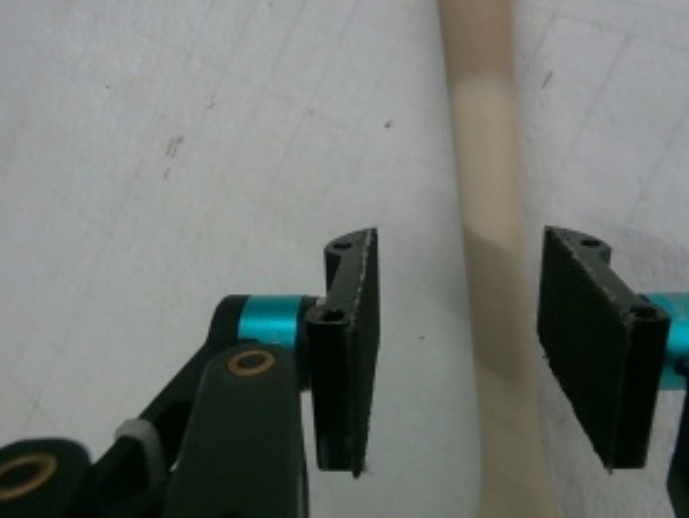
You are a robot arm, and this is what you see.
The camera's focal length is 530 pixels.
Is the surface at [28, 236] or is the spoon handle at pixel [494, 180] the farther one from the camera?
The surface at [28, 236] is farther.
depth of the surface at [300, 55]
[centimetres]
It's roughly 16.8 cm from the lens.
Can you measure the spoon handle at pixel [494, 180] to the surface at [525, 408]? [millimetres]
Around 56 mm, point to point.
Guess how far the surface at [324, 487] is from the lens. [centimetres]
That's 14.7 cm.
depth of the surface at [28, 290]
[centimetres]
About 22.6 cm.
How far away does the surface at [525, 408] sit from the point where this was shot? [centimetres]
Around 12.1 cm.
